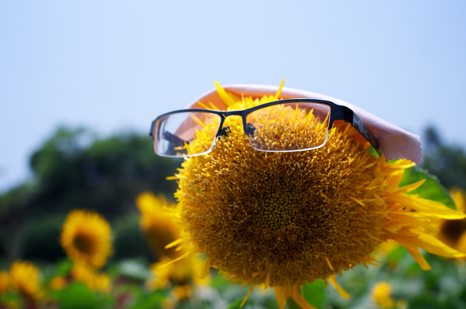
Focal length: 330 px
Query: Distance of the eyeglass nose bridge from the lens, in centimetres? No need to be exact. Reply in plain English.
Result: The eyeglass nose bridge sits about 22 cm away.
Query: Using depth, how far is the black eyeglass frame at [244, 113] from the eyeglass lens at [289, 127], in centimetres? No need to be exact. Reply in plain English.
Result: Around 3 cm, point to point.
Query: 40 cm: is the eyeglasses farther than that from the camera? Yes or no?
Result: no
Query: Straight-line distance, the eyeglass nose bridge at [228, 114] to the eyeglasses at [257, 126], in centimetres? No need to be exact. Reply in plain English.
Result: 2 cm or so.
